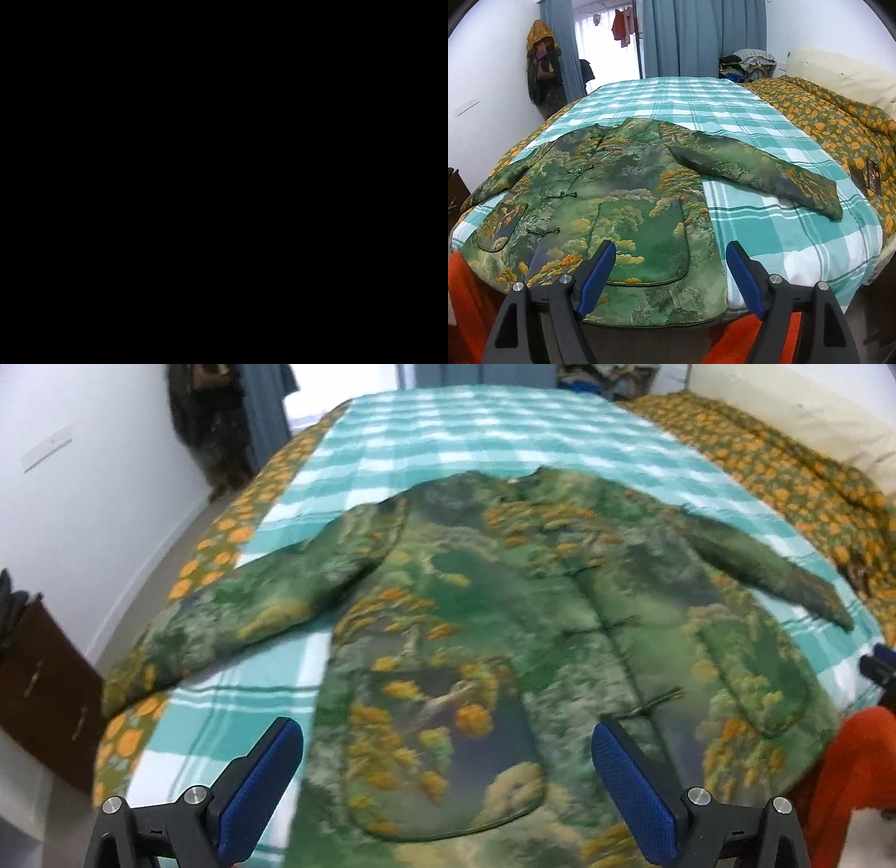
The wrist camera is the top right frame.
I want the depth gap: how far behind point 758,279 is point 547,161? Answer: 0.386 m
What's the distance from my viewpoint to point 562,67? Answer: 1.715 m
Report the depth difference of point 676,105 with respect to point 744,245. Answer: 0.578 m
dist point 758,279 to point 562,67? Answer: 2.742 m
Estimate the camera's range to point 772,193. Answer: 0.323 m
So how far away from us is point 806,153 in this picture? Answer: 0.467 m
